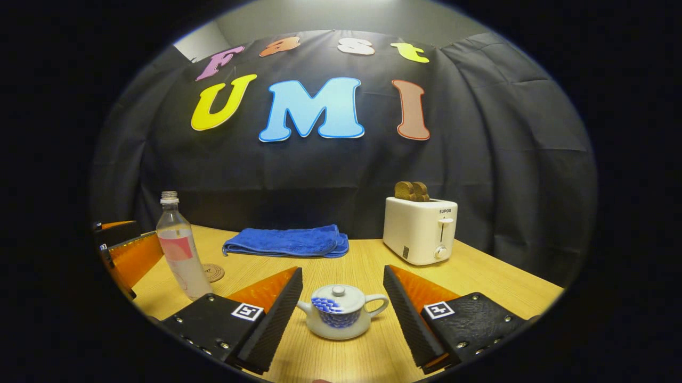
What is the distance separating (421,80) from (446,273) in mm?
830

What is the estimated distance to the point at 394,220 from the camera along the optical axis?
1.427 feet

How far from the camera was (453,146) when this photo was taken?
55.0 centimetres

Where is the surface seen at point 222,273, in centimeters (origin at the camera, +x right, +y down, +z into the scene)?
(-25.2, 18.6, 26.1)

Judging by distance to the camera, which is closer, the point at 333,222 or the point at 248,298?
the point at 248,298

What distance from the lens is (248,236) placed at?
1.480 ft

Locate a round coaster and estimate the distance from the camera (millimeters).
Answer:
[213, 273], 248 millimeters

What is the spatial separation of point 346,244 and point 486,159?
0.636 metres

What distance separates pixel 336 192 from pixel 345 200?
4.1 centimetres

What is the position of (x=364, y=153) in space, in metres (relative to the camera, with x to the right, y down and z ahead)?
(0.072, -0.155, 0.532)

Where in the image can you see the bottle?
(178, 249)

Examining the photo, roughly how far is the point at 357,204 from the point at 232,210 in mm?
459

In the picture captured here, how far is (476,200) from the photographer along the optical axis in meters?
0.498

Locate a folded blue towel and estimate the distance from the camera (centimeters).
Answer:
[287, 241], 43.0 centimeters

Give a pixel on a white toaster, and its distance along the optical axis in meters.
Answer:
(421, 228), 0.324 meters

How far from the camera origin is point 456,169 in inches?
21.36

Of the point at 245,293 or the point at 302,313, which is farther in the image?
the point at 302,313

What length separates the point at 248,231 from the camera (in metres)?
0.499

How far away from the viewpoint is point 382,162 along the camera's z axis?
54.2cm

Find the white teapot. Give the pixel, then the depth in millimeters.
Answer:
(338,316), 133 millimeters

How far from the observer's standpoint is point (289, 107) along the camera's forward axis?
504 mm
